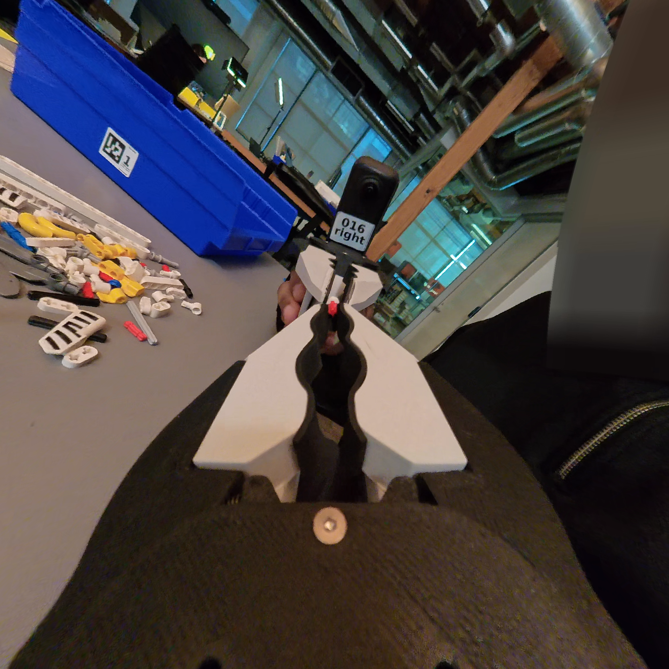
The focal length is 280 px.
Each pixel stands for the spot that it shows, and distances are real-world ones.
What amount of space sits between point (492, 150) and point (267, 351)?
14.526 feet

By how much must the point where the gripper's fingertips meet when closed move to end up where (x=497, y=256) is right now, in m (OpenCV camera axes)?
(2.062, -0.969, 3.392)

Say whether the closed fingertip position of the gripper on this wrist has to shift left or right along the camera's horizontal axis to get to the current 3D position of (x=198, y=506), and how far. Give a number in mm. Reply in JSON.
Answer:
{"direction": "left", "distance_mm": 27}

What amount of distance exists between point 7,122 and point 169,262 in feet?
0.63

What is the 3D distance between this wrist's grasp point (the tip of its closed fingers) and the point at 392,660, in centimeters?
12.9

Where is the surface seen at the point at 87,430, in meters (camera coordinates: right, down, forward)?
(-0.108, 0.042, 0.123)

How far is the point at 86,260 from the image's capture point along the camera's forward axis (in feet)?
0.63

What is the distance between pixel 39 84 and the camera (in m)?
0.30

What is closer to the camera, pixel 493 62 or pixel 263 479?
pixel 263 479

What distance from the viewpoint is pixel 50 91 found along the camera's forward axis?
297 mm

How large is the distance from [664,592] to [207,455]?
0.717 ft

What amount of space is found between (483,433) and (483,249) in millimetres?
5630

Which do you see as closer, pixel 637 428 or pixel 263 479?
pixel 263 479

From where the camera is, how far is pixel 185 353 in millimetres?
199

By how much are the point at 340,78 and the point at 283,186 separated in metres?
5.11

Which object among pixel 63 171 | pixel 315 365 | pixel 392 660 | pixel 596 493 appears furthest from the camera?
pixel 63 171

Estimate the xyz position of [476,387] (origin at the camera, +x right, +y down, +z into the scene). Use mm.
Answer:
(141, 53, 278)

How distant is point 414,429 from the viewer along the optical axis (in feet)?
0.24

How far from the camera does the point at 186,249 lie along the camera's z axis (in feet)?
1.06

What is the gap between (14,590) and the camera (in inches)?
3.20

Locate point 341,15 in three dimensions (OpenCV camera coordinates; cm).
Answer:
(9.6, -430.5, 378.3)

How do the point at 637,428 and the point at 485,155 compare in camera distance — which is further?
the point at 485,155

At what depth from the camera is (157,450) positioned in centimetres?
6.7

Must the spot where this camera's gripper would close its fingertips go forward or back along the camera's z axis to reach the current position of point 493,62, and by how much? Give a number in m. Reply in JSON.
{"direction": "forward", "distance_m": 2.144}

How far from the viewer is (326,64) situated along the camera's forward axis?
4.84m

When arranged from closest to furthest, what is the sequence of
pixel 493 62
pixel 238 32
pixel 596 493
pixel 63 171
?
pixel 596 493 → pixel 63 171 → pixel 493 62 → pixel 238 32

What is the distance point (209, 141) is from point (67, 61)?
20.3 centimetres
